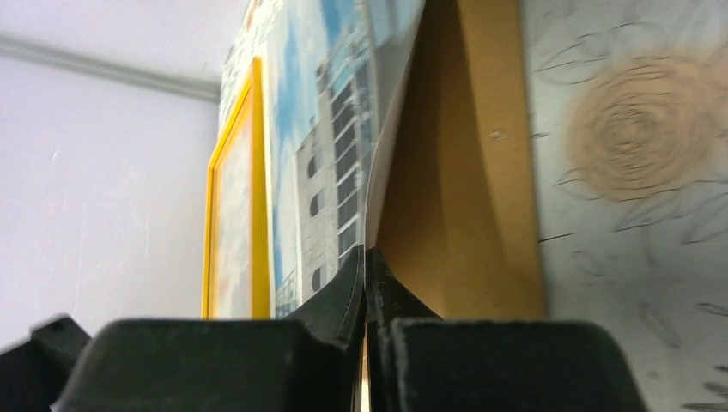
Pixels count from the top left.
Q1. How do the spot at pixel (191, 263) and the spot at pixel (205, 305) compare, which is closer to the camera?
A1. The spot at pixel (205, 305).

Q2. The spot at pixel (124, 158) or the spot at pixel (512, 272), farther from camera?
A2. The spot at pixel (124, 158).

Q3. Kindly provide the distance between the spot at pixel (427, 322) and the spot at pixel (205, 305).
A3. Around 0.698 meters.

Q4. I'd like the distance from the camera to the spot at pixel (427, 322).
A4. Around 0.035 meters.

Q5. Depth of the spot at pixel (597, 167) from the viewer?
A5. Around 0.119 meters.

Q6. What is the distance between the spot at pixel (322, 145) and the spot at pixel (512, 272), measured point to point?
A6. Around 0.185 meters.

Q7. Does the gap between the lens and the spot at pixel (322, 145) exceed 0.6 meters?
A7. No.

